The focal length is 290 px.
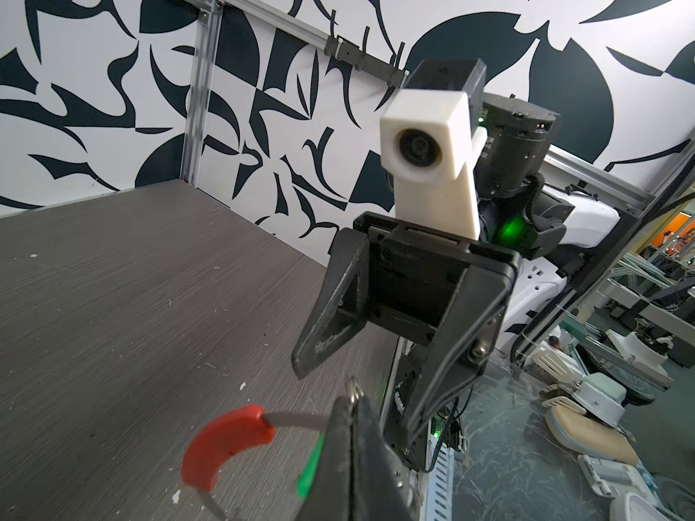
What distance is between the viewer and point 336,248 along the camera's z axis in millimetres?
174

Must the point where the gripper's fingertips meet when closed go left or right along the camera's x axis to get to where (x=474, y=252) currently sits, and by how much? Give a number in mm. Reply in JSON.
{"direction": "right", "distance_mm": 74}

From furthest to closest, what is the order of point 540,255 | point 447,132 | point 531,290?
point 531,290 → point 540,255 → point 447,132

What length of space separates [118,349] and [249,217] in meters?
0.517

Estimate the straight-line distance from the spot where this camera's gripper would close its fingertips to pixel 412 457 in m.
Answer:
0.428

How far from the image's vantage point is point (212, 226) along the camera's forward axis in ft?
2.339

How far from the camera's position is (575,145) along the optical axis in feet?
1.847

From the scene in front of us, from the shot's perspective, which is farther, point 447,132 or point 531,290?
point 531,290

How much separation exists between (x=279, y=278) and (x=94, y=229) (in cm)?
35.9

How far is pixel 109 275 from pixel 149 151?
14.82 inches

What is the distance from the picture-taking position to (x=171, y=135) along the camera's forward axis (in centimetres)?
76.4

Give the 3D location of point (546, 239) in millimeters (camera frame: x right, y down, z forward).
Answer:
(175, -18, 254)

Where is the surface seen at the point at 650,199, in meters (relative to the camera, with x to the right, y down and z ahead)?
(0.574, -0.109, 0.541)

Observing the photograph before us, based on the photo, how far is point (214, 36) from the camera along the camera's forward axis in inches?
27.51

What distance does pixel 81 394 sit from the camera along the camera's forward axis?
0.356m

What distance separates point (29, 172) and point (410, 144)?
2.410ft

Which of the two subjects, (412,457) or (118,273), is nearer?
(412,457)

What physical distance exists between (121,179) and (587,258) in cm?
93.7

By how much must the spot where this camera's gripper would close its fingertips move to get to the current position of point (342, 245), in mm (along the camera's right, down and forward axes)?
(-3, -56, 79)

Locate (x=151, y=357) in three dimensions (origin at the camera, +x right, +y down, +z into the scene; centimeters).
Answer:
(-27.7, 12.8, 42.0)

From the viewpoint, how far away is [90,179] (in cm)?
63.1

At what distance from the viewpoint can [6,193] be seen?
0.515m

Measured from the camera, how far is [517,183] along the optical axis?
20.4cm

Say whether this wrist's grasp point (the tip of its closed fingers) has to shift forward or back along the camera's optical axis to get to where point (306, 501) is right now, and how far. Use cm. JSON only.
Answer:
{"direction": "back", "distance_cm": 3.4}

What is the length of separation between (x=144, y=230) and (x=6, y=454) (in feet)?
1.322

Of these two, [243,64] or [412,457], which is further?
[243,64]

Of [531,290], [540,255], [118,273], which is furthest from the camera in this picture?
[118,273]
